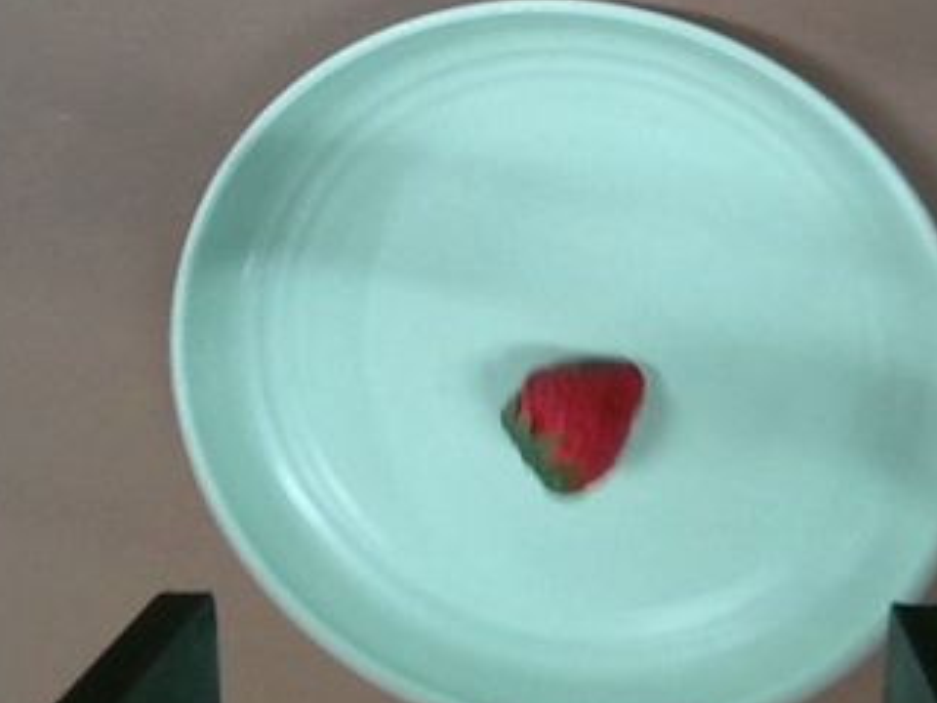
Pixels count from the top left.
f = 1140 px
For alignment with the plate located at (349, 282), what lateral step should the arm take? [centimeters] About 6.2 centimeters to the left, I think.
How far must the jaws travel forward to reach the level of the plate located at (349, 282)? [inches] It's 5.5 inches.
